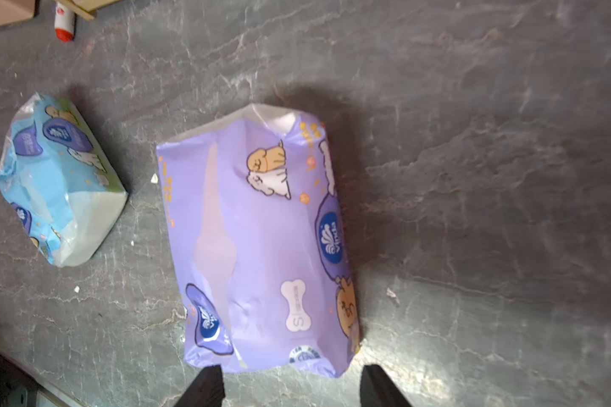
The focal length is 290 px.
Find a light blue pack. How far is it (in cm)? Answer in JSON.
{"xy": [61, 188], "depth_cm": 24.3}
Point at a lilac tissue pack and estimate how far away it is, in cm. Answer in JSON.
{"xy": [245, 170], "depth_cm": 14.7}
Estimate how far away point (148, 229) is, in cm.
26.6
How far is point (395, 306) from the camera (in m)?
0.175
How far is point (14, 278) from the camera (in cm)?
36.9
